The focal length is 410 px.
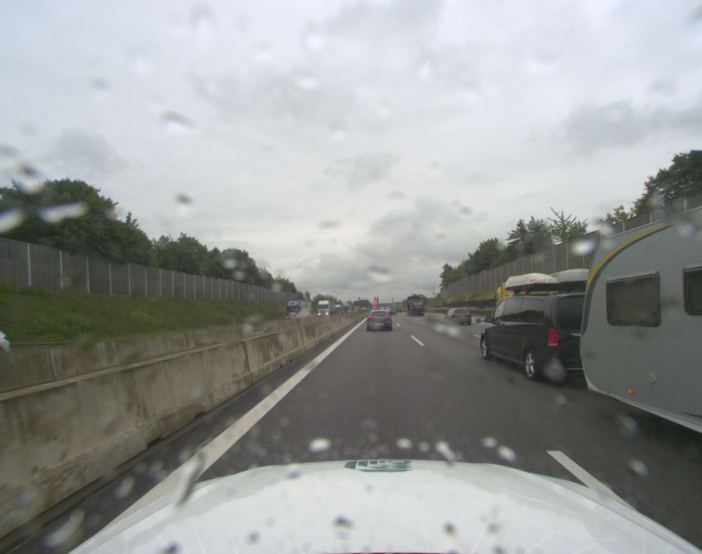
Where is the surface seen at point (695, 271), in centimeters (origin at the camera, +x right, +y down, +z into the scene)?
(321, -5, 362)

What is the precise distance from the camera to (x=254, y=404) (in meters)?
6.46

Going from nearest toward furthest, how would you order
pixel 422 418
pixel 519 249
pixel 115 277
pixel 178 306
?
pixel 422 418, pixel 115 277, pixel 178 306, pixel 519 249

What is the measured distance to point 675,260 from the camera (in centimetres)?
392

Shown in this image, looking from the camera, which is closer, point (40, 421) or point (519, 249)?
point (40, 421)

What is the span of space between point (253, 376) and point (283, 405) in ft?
6.90

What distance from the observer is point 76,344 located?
379 inches

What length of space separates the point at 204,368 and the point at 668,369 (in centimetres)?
600

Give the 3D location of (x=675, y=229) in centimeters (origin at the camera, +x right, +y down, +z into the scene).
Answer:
(325, -47, 393)

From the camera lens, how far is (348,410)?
5979 millimetres

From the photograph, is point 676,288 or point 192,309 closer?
point 676,288

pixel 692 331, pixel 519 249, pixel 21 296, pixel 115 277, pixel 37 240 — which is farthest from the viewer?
pixel 519 249

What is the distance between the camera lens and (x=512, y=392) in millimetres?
6952

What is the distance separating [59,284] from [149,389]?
49668mm

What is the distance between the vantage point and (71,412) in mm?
3582

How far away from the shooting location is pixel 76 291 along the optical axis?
156ft

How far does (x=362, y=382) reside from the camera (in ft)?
26.6

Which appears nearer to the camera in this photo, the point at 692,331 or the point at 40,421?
the point at 40,421

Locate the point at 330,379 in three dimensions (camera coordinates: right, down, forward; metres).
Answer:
(-0.42, 2.18, 8.61)

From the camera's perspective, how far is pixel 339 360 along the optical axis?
11987 millimetres

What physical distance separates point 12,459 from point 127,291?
60805 millimetres

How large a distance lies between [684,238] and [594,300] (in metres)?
2.52

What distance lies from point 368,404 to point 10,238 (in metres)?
49.3
